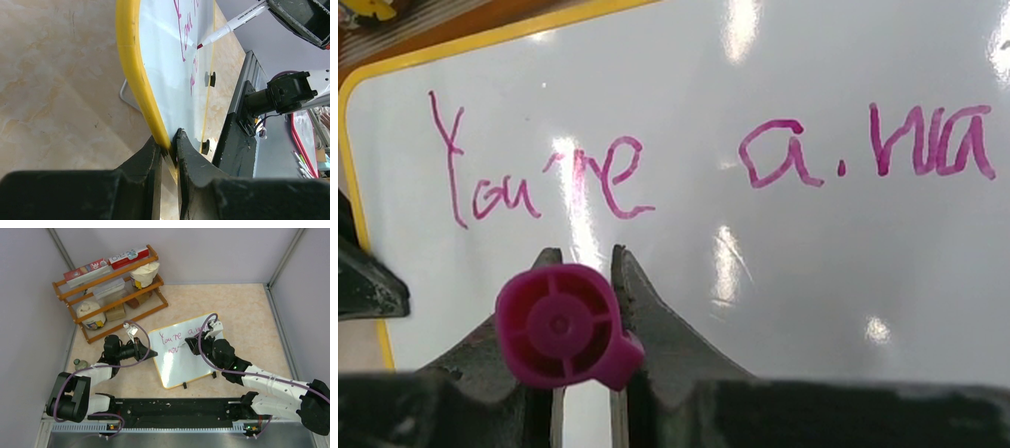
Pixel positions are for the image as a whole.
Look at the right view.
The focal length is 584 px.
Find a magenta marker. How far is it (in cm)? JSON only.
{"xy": [561, 329], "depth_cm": 7.7}
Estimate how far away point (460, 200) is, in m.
0.24
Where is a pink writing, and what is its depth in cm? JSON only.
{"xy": [531, 202], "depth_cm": 22.6}
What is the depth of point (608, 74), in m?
0.20
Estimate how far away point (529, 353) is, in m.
0.08
